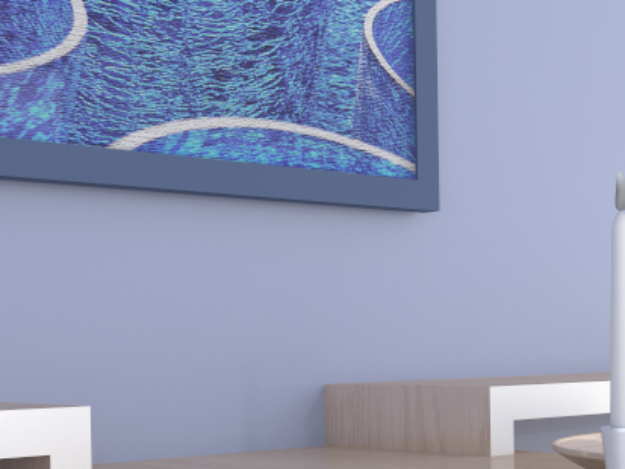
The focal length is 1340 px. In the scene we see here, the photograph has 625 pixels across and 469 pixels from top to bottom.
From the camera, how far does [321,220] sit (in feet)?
8.85

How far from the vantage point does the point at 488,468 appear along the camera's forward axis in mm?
2085

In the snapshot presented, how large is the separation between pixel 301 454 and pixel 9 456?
0.78m

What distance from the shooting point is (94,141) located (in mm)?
2325

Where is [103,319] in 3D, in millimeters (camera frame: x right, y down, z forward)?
(-358, 150, 2387)

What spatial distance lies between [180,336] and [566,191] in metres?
1.12

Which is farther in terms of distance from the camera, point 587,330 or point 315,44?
point 587,330

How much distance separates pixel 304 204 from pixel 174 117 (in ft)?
1.20

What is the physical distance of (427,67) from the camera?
281 centimetres

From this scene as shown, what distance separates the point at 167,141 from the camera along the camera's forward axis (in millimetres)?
2412

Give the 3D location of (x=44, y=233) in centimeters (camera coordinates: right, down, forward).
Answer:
(-44, 0, 233)

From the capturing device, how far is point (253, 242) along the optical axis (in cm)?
259

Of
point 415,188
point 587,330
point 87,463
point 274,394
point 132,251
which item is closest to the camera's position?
point 87,463

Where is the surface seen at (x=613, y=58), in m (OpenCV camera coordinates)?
(0.74, -0.44, 3.30)

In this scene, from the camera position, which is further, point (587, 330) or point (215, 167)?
point (587, 330)

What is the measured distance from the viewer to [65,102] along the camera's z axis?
2300mm

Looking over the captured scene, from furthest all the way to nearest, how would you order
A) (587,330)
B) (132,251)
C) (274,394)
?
(587,330)
(274,394)
(132,251)

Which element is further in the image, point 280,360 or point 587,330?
point 587,330

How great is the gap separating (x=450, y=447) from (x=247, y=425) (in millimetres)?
405

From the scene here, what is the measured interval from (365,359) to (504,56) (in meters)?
0.80

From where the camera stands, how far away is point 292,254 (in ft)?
8.69

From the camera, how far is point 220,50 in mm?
2496

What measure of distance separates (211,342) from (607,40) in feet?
4.52
